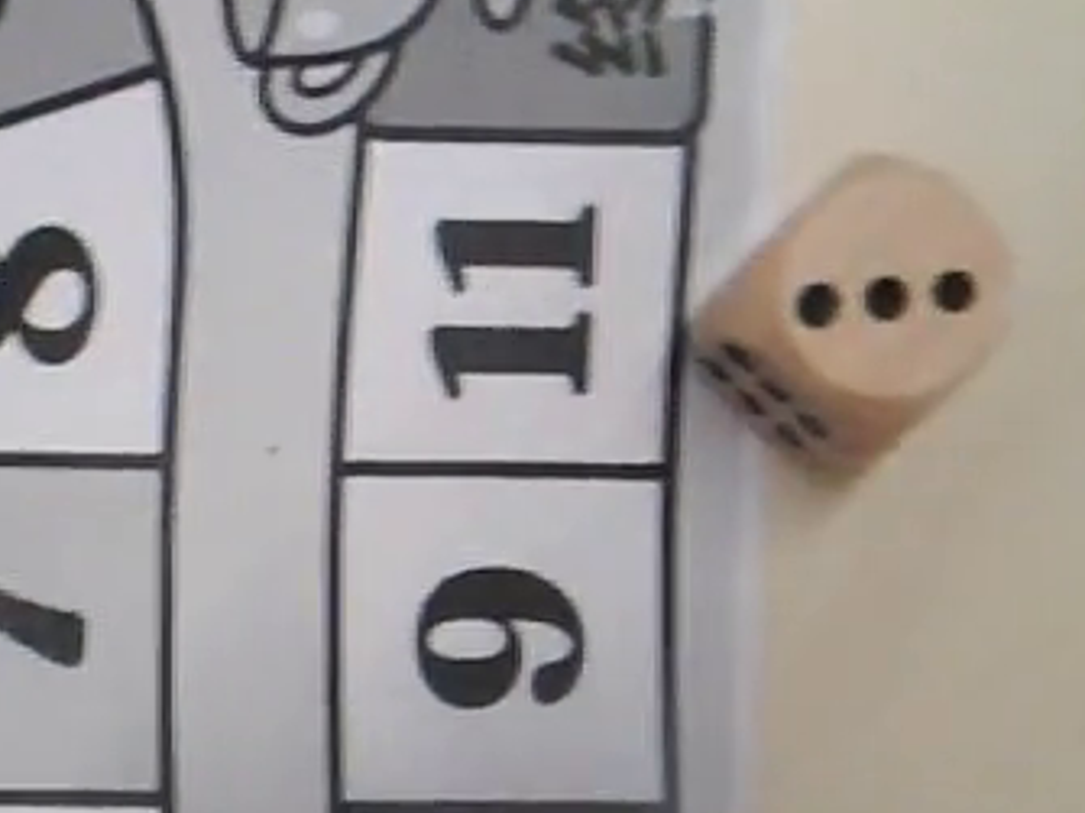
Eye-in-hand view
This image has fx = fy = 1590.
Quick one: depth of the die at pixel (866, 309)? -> 18.6cm
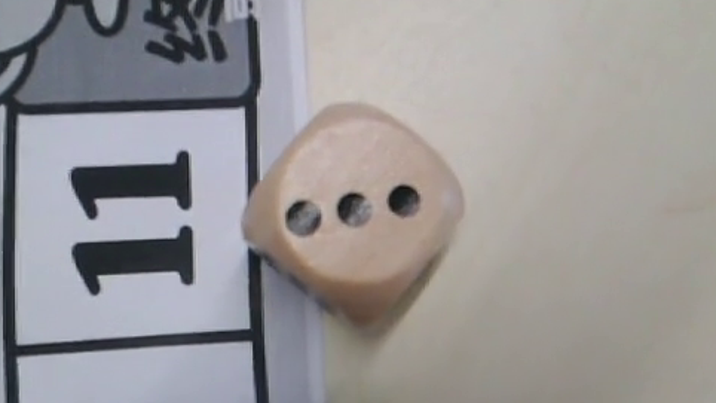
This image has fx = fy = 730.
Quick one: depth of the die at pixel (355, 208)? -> 11.2cm
